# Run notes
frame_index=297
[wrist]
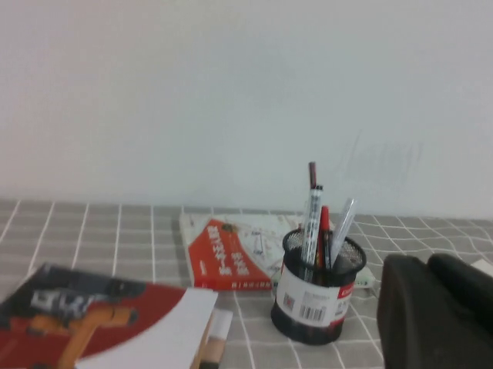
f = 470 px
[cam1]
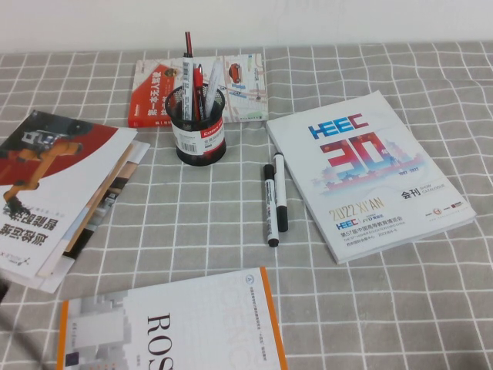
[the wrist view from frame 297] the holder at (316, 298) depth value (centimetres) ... 47.6
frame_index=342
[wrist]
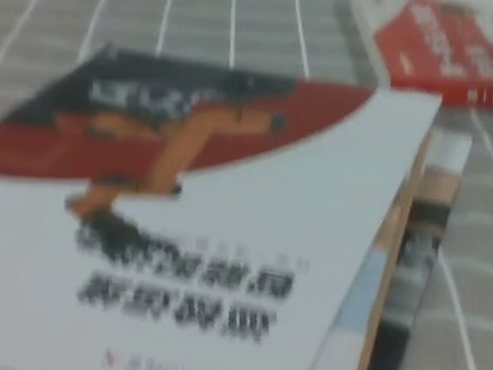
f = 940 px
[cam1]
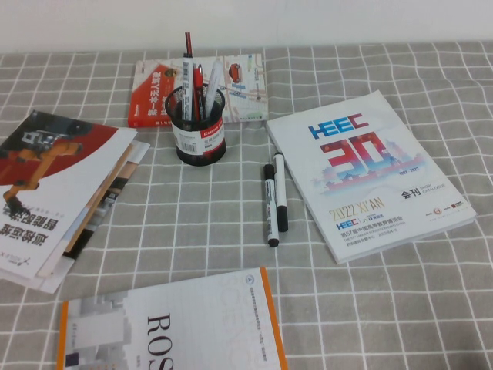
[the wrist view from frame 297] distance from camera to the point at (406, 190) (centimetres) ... 81.5
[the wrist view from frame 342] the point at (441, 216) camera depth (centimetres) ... 44.7
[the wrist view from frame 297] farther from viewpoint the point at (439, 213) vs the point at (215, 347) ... point at (439, 213)
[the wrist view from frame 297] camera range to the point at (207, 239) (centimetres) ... 63.9
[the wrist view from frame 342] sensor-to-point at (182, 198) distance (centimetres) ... 42.7
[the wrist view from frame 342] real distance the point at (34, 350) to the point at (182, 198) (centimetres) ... 11.6
